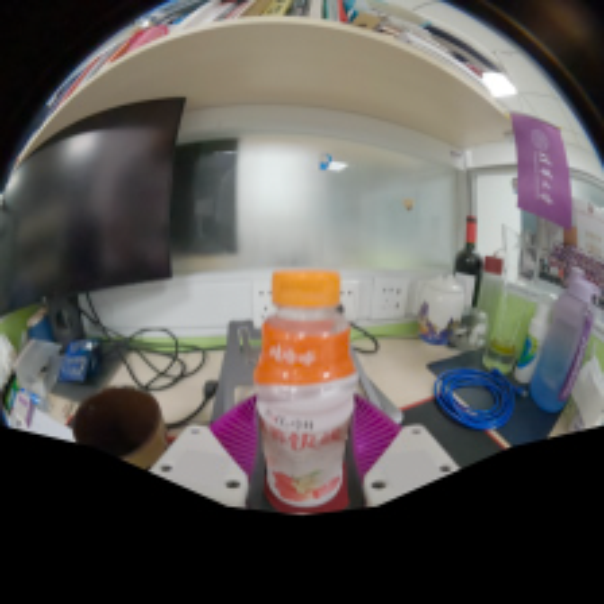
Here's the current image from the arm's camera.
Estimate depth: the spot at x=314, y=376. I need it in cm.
10.4 centimetres, roughly.
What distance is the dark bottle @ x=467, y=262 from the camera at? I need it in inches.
It's about 16.3 inches away.
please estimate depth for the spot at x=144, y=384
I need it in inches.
Looks like 11.7 inches.
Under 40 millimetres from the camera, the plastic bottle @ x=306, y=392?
No
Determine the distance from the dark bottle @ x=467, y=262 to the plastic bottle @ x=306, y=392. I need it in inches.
The distance is about 19.3 inches.
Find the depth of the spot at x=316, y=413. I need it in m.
0.100 metres or so.
